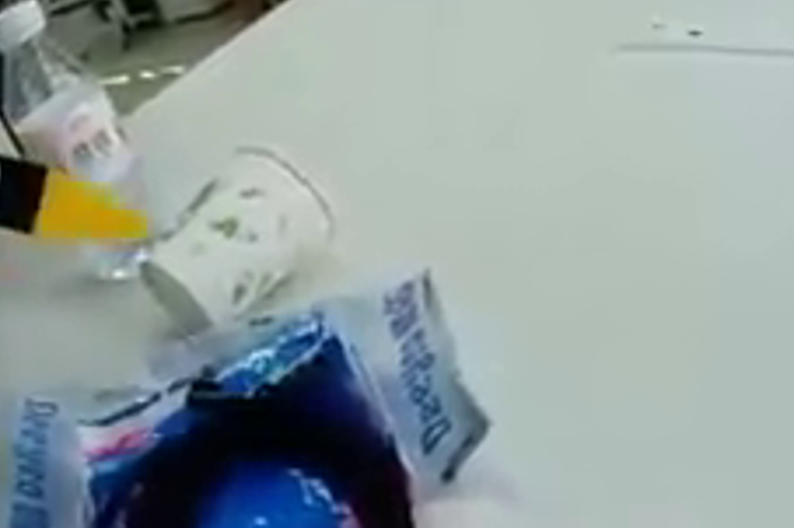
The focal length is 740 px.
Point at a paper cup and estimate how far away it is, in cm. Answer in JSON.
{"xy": [257, 225], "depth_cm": 34.3}
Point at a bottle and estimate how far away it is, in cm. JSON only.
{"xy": [61, 113], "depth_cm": 37.4}
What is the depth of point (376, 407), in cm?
25.4
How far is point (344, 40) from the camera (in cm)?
67.6
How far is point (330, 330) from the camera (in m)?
0.30
